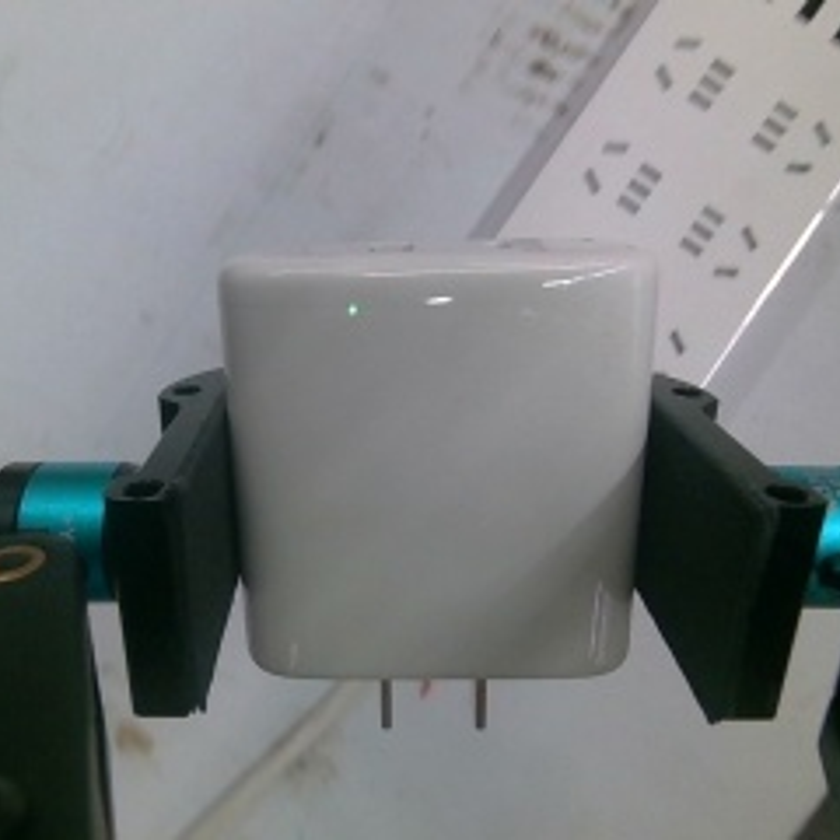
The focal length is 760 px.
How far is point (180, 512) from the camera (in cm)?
7.6
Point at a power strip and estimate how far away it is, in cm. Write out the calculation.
Position in the image: (740, 134)
Edges: (624, 50), (832, 199)
Size in the image = √((832 − 624)² + (199 − 50)²) = 256 px
Actual size ≈ 8.4 cm
Distance from the camera = focal length × actual size ÷ size in the image = 760 × 8.4 ÷ 256 = 24.9 cm
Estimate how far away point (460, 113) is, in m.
0.28
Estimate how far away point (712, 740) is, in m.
0.28
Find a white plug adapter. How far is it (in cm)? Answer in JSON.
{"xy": [428, 463], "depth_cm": 9.1}
